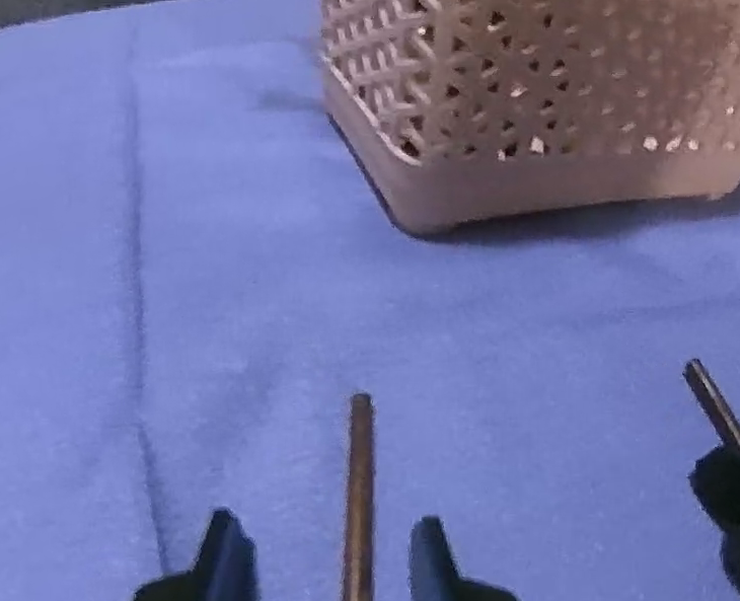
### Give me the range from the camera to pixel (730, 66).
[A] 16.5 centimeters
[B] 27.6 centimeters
A

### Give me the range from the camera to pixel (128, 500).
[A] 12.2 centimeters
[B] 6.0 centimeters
A

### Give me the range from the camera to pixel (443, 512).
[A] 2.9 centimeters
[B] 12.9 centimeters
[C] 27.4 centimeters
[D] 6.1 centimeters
B

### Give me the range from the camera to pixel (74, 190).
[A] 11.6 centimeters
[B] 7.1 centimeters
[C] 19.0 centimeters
C

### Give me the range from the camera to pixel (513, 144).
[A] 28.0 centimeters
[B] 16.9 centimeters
B

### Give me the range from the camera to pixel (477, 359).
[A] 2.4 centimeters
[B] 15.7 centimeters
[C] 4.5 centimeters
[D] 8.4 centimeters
B

